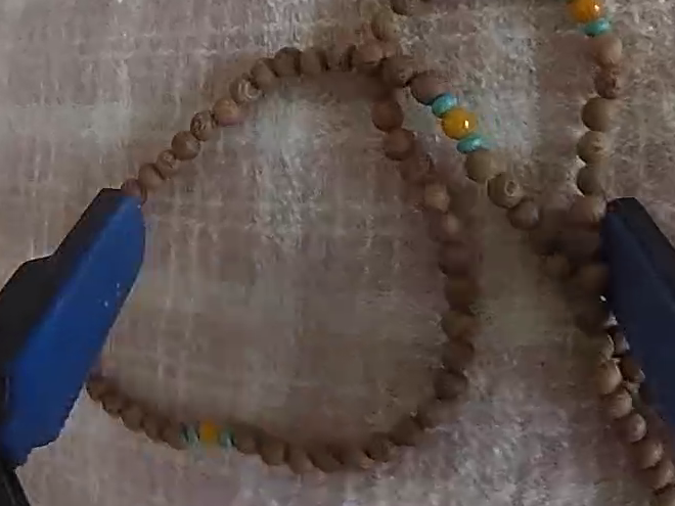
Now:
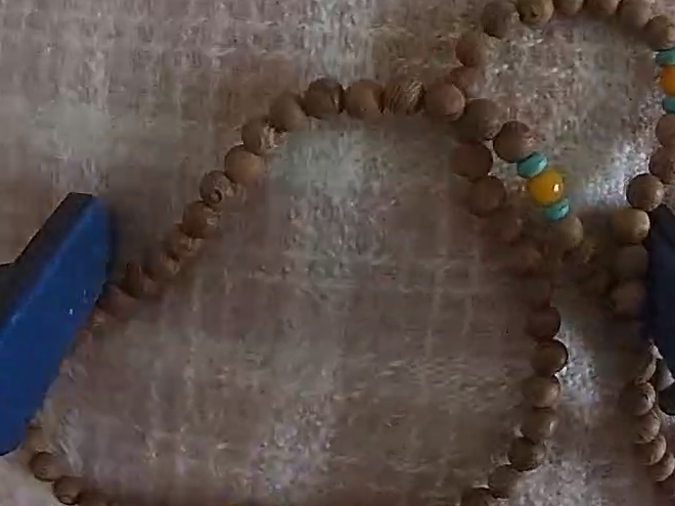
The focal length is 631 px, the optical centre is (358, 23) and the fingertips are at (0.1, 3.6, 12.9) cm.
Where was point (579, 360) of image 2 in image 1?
[506, 301]
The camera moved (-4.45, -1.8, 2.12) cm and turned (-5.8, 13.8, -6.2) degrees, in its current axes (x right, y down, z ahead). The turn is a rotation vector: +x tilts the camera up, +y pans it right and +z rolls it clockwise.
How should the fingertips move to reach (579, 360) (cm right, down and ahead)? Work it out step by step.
Same point in image 1: (506, 301)
Lens distortion: too large to triangulate
Depth ≈ 9.5 cm
Right of the camera ≈ 3.9 cm
Down from the camera ≈ 5.9 cm
From the fingertips = (right, down, depth) - fingertips = (3.9, 5.9, 9.5) - (0.1, 3.6, 12.9) = (3.8, 2.3, -3.4) cm
If I closed now, would that point be between the fingertips? maybe
